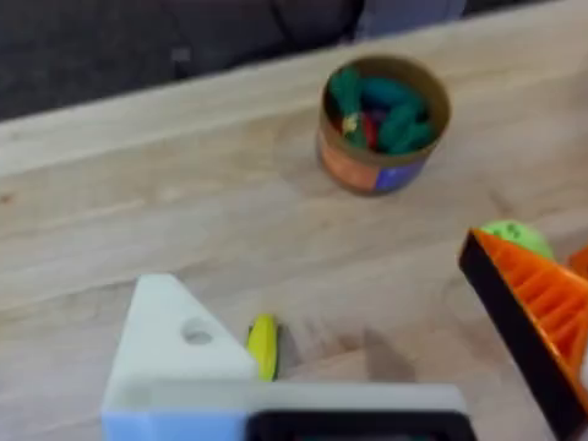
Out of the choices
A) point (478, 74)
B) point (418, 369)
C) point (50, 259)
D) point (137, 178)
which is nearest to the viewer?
point (418, 369)

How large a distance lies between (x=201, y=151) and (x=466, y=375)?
1.321 ft

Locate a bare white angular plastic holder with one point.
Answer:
(173, 349)

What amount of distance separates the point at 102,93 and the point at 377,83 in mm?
1463

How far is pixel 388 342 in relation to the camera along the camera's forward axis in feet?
1.580

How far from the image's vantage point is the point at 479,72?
2.109ft

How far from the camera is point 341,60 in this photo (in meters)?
0.650

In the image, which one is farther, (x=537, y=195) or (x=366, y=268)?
(x=537, y=195)

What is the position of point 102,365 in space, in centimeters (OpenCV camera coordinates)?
(-20.5, 15.5, 45.9)

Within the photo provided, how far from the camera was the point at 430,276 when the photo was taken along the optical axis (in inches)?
20.31

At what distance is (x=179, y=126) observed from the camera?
1.955ft

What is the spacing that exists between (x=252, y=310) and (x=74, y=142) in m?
0.337

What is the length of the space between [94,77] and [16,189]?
134.0 cm

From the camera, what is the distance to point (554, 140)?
1.963 ft

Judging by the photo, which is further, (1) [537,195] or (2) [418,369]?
(1) [537,195]

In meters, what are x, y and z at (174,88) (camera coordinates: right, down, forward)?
(-0.170, -0.187, 0.623)

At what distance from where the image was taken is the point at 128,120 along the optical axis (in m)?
0.598

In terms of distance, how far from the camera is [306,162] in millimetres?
577
